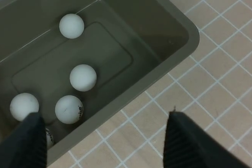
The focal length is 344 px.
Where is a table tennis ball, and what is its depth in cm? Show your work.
Pixel: (83, 77)
Opposite edges: (69, 78), (96, 78)
Size in the image = 96 - 69 = 27 px
Physical size ≈ 3.9 cm
Distance from the camera = focal length * physical size / size in the image = 344 * 3.9 / 27 = 49.7 cm
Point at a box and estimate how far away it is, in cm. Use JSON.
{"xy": [176, 55], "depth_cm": 44.7}
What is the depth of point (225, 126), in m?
0.49
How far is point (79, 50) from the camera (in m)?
0.56
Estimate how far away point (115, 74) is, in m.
0.53
